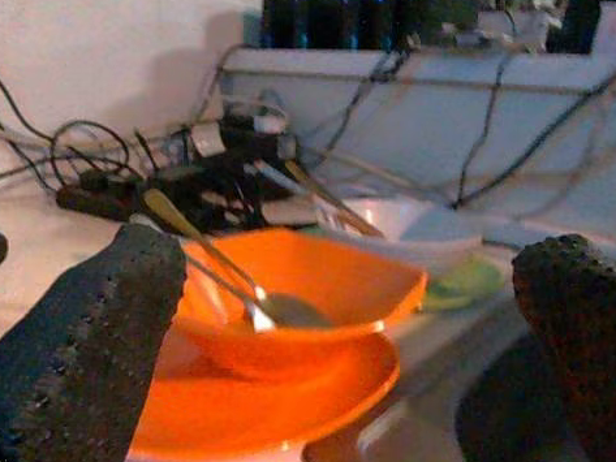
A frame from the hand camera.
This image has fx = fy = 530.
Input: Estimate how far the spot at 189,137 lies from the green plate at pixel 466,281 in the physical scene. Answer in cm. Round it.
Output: Best guess: 50cm.
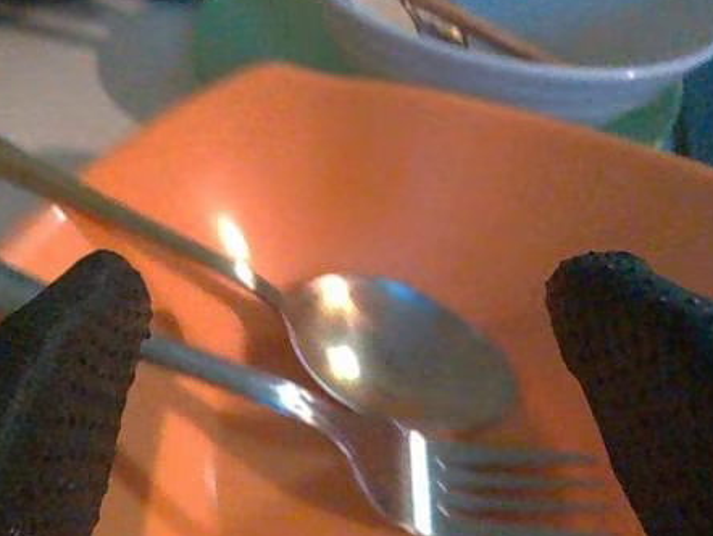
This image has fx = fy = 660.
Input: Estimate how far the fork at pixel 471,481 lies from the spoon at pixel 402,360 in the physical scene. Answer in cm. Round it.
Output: Best guess: 3cm.
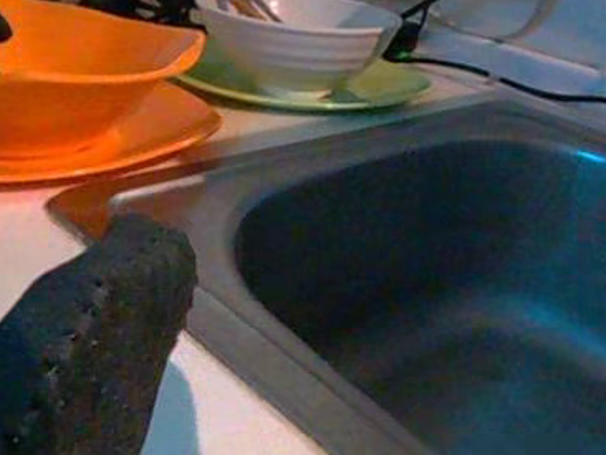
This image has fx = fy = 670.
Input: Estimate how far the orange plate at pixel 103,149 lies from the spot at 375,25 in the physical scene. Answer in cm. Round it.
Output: Best guess: 26cm.
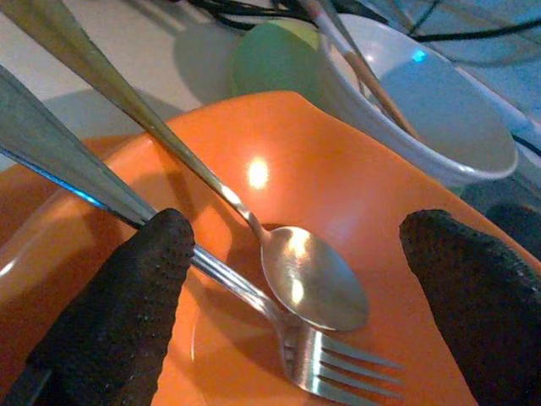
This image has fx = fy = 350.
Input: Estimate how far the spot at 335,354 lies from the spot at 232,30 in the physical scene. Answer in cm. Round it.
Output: Best guess: 28cm.
